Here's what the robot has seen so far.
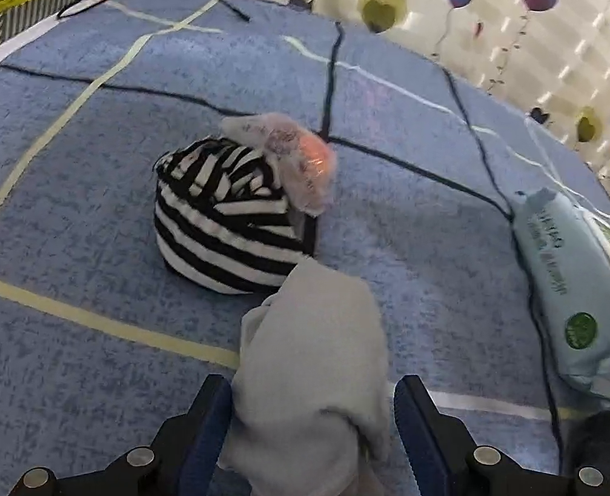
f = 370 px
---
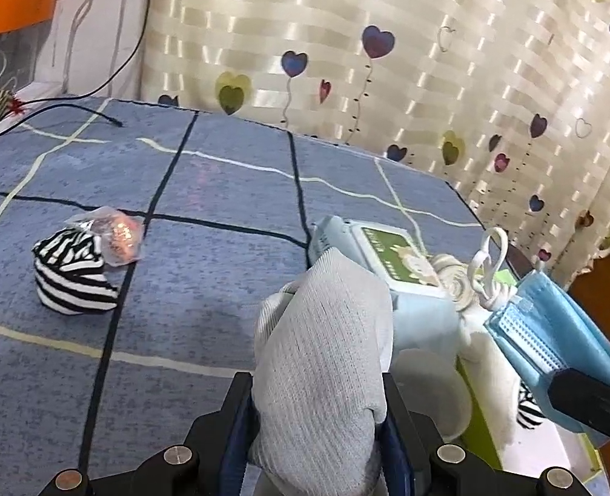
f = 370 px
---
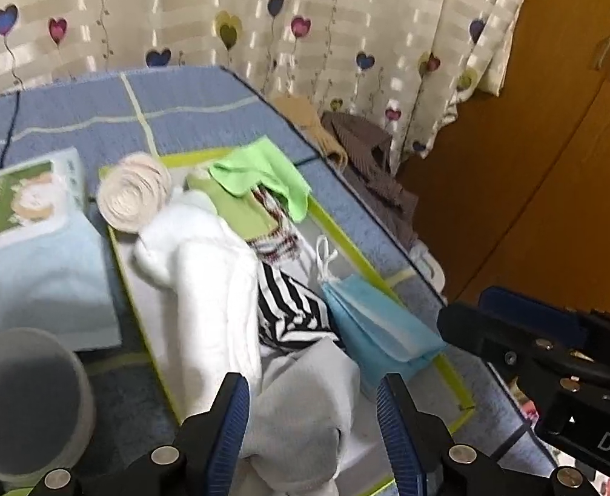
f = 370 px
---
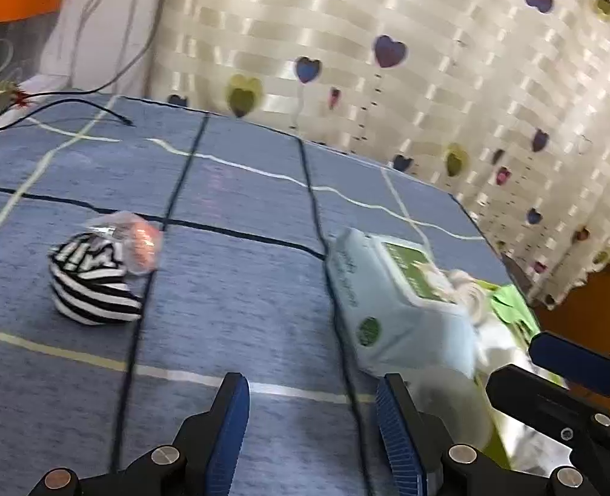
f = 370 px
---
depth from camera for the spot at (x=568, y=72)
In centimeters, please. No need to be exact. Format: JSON {"value_cm": 64}
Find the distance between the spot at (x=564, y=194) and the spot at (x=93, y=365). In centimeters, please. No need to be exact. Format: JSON {"value_cm": 107}
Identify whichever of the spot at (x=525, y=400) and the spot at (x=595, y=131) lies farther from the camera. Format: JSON {"value": "spot at (x=595, y=131)"}
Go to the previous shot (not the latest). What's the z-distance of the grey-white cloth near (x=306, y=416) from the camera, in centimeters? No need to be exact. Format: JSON {"value_cm": 15}
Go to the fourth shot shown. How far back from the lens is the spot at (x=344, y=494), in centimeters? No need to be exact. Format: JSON {"value_cm": 20}
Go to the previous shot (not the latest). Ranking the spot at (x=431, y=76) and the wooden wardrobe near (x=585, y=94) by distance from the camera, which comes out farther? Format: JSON {"value": "spot at (x=431, y=76)"}
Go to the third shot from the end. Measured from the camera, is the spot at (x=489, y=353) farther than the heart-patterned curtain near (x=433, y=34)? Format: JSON {"value": false}
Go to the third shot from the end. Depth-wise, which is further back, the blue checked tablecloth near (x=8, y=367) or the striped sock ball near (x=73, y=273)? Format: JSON {"value": "striped sock ball"}
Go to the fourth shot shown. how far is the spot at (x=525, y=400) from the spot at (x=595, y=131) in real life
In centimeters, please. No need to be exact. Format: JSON {"value_cm": 95}
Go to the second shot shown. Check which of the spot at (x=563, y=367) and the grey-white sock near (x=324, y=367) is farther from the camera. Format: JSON {"value": "spot at (x=563, y=367)"}
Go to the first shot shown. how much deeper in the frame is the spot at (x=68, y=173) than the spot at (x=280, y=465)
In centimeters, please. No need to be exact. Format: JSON {"value_cm": 7}
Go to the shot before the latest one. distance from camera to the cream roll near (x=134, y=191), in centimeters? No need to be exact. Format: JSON {"value_cm": 22}
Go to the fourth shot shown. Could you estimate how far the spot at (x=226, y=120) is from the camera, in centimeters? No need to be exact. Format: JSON {"value_cm": 57}
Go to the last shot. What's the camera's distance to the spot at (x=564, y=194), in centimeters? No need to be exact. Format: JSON {"value_cm": 83}
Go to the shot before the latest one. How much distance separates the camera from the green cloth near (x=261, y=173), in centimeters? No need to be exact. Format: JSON {"value_cm": 29}
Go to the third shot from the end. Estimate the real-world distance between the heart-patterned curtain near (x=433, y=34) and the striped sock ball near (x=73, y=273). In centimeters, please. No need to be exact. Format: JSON {"value_cm": 66}
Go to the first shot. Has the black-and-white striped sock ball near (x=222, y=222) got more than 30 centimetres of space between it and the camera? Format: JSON {"value": false}
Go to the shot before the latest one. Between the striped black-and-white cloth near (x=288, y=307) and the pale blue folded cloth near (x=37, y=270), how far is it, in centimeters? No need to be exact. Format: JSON {"value_cm": 14}
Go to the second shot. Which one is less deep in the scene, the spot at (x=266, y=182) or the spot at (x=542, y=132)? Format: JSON {"value": "spot at (x=266, y=182)"}
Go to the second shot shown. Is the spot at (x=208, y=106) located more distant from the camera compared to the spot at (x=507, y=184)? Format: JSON {"value": false}
